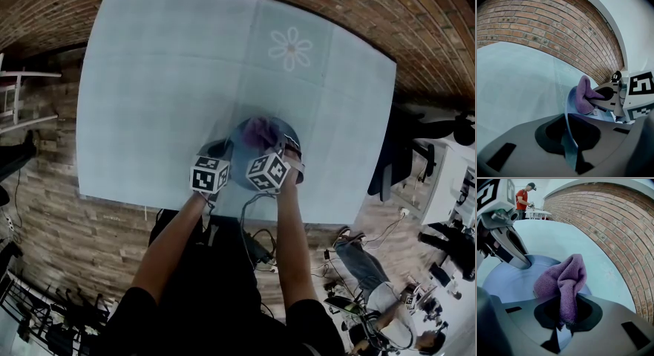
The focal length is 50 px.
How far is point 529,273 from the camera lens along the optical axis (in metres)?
0.112

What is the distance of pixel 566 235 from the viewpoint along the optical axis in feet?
1.003

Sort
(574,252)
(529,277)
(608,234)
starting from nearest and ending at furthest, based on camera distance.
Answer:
(529,277)
(574,252)
(608,234)

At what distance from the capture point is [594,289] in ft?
0.501

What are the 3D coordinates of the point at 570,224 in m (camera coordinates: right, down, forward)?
(0.063, -0.638, 0.638)

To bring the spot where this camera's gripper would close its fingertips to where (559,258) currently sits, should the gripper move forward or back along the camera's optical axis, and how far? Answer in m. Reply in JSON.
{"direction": "forward", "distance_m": 0.073}

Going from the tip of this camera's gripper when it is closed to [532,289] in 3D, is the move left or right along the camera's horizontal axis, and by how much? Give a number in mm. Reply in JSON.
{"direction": "left", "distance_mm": 74}

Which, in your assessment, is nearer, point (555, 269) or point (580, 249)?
point (555, 269)

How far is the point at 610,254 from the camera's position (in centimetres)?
33.8

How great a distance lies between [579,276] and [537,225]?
42.9 cm

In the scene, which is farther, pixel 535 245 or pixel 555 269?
pixel 535 245

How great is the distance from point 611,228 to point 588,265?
16.44 inches

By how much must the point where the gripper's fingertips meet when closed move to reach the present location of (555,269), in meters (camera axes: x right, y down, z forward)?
(-0.025, -0.047, 0.005)

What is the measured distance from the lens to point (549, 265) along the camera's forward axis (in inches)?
5.51

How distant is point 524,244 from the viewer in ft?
0.547

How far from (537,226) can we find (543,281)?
368 millimetres

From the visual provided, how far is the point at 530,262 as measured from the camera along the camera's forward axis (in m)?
0.113

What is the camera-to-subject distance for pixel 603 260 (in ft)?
0.946

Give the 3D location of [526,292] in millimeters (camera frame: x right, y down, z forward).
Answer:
(-84, 53, 92)

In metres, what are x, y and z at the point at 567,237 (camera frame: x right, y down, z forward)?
(0.011, -0.183, 0.293)

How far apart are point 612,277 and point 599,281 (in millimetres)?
143

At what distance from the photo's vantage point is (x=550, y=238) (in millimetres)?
234

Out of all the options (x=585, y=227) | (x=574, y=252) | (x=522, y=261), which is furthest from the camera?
(x=585, y=227)

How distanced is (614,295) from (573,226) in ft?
2.460

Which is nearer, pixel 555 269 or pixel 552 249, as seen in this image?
pixel 555 269

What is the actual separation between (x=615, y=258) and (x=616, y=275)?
16.6cm

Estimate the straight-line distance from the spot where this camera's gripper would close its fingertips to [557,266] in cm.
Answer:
5.6
